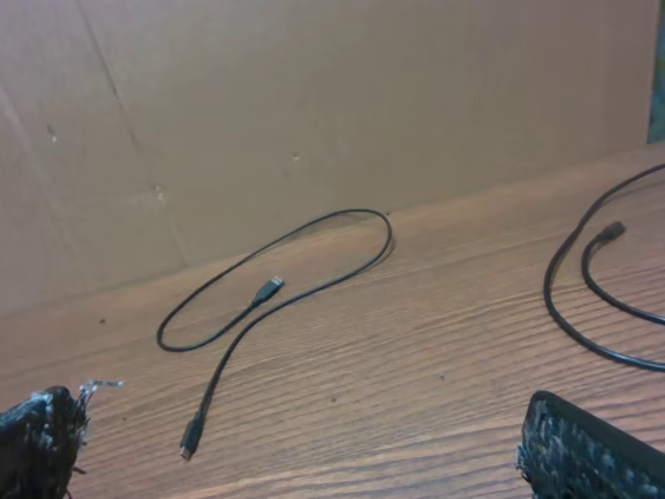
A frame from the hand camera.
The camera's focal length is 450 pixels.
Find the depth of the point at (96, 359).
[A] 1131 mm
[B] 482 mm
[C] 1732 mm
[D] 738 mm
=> [B] 482 mm
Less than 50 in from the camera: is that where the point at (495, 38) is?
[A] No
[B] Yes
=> [B] Yes
